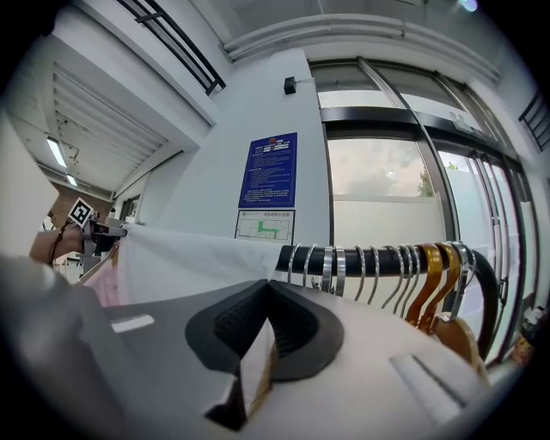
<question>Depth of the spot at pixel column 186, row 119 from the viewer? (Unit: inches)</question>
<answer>around 33.7in</answer>
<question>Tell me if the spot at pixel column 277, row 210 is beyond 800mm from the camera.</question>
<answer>no</answer>
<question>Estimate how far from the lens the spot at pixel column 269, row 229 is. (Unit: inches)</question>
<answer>around 22.9in</answer>
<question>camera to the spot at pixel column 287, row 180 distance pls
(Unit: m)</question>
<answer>around 0.607m</answer>
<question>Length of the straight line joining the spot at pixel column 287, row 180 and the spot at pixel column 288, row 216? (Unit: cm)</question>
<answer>around 17.4cm</answer>
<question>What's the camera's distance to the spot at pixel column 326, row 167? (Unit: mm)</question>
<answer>around 561mm</answer>
